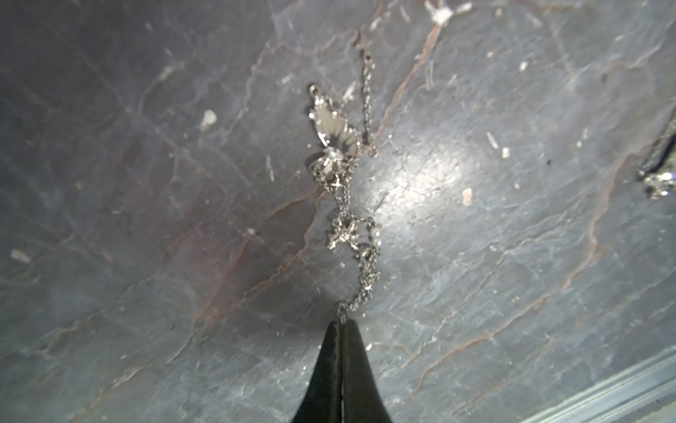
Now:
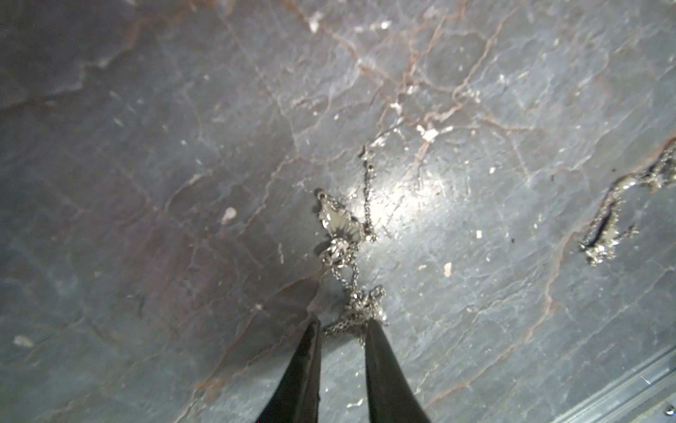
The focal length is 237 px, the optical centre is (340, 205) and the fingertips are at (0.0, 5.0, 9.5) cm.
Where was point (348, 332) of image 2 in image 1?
[351, 267]
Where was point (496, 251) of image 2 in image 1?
[527, 176]
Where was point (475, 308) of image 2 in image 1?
[500, 247]
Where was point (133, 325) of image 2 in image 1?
[124, 245]
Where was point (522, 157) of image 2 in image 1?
[564, 47]
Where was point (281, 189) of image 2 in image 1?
[264, 87]
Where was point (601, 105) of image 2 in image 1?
out of view
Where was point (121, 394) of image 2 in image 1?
[122, 318]
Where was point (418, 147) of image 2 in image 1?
[427, 32]
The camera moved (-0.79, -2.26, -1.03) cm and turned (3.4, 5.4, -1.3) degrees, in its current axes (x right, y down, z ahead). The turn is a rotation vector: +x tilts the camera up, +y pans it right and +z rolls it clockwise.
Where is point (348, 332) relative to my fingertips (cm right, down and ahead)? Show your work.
Same point in image 1: (351, 267)
Lens distortion: small
With the camera's turn undone = (351, 267) rotated by (-3.4, -5.4, 1.3) degrees = (327, 282)
Parallax in y = 282 - 332 = -50 px
Pixels from centre = 282 - 205 = 77 px
Depth = (focal length * move down - pixels from centre * move ahead) / parallax = (237 * (-2.26) - 77 * (-1.03)) / (-50) = (-535.62 - (-79.31)) / (-50) = -456.31 / (-50) = 9.1 cm
Right of the camera: about 0.3 cm
Down from the camera: about 4.6 cm
Offset = (right, down, depth) - fingertips = (0.3, 4.6, 9.1) - (0.0, 5.0, 9.5) = (0.3, -0.4, -0.4) cm
Between the fingers? yes
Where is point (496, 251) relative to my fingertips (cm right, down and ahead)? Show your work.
Same point in image 1: (527, 176)
Lens distortion: small
With the camera's turn undone = (527, 176) rotated by (-3.4, -5.4, 1.3) degrees = (493, 195)
Parallax in y = 195 - 251 = -56 px
Pixels from centre = 195 - 205 = -10 px
Depth = (focal length * move down - pixels from centre * move ahead) / parallax = (237 * (-2.26) - (-10) * (-1.03)) / (-56) = (-535.62 - 10.3) / (-56) = -545.92 / (-56) = 9.7 cm
Right of the camera = (x - centre x) * depth / focal length = (496 - 340) * 9.7 / 237 = 6.4 cm
Down from the camera = (y - centre y) * depth / focal length = (251 - 205) * 9.7 / 237 = 1.9 cm
Offset = (right, down, depth) - fingertips = (6.4, 1.9, 9.7) - (0.0, 5.0, 9.5) = (6.4, -3.1, 0.2) cm
Between the fingers? no
